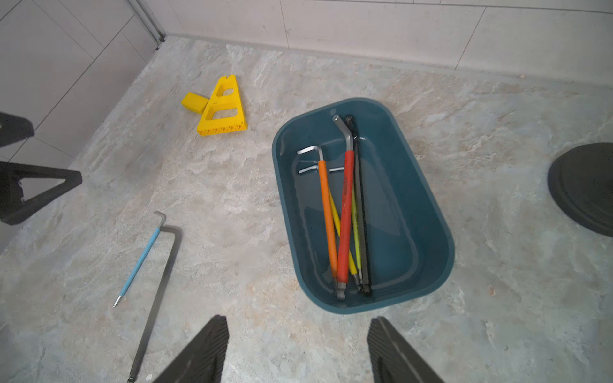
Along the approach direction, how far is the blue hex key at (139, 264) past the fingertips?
8.2 inches

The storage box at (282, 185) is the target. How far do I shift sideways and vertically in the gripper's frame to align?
left by 0.9 inches, down by 0.8 inches

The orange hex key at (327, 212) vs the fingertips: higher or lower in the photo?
higher

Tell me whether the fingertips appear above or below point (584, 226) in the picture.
below

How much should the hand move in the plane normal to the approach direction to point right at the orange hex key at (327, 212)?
right by 1.5 inches, down by 2.5 inches

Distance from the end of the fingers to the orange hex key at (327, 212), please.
8.5 inches

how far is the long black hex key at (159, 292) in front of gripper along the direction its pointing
6.8 inches

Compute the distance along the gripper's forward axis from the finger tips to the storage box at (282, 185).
7.6 inches

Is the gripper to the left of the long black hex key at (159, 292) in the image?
no

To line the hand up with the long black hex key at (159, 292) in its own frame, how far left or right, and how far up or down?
left by 8.5 inches, down by 7.0 inches

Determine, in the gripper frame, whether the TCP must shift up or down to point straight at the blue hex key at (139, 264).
down

